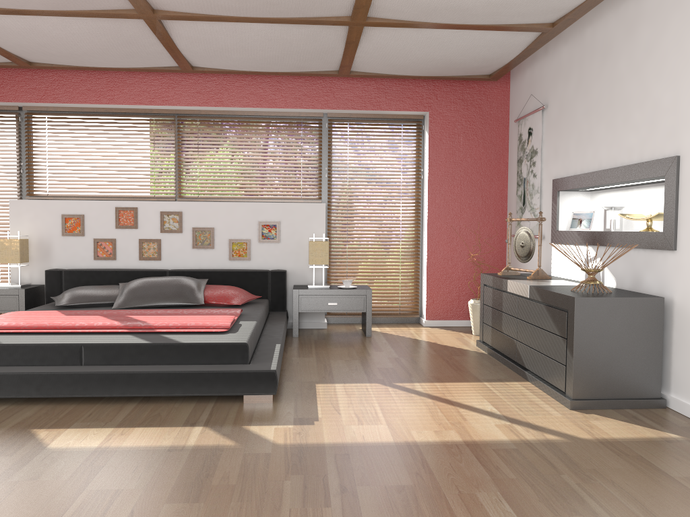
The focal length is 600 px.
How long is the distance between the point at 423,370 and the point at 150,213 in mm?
3022

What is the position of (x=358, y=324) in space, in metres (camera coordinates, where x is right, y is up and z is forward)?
(0.13, -0.66, 5.97)

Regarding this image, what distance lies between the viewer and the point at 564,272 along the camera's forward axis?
462 cm

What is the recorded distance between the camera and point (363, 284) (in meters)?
6.04

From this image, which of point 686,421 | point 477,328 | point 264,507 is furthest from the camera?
point 477,328

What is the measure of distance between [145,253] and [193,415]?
2860mm

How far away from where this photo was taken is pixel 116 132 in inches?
230

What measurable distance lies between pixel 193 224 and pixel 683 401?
13.7 ft

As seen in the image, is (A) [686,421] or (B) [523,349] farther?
(B) [523,349]

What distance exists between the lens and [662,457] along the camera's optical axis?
8.37 feet

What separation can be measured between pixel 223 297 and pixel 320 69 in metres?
2.19

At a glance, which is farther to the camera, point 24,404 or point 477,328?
point 477,328

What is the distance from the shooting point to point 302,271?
18.7ft

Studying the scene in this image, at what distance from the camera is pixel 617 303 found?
3220mm

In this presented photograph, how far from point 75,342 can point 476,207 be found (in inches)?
153

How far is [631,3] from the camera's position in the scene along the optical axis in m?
3.68

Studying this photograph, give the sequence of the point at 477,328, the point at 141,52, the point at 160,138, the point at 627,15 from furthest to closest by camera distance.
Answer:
the point at 160,138, the point at 477,328, the point at 141,52, the point at 627,15

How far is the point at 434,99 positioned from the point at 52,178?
380 centimetres

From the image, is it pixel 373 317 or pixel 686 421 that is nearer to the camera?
pixel 686 421

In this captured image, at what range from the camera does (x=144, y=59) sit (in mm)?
4965

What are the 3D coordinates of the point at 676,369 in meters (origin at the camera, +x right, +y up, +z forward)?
(1.79, -0.60, 3.23)

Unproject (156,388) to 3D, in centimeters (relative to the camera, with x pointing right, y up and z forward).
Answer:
(-101, -70, 322)

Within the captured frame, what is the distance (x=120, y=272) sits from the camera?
5390 millimetres
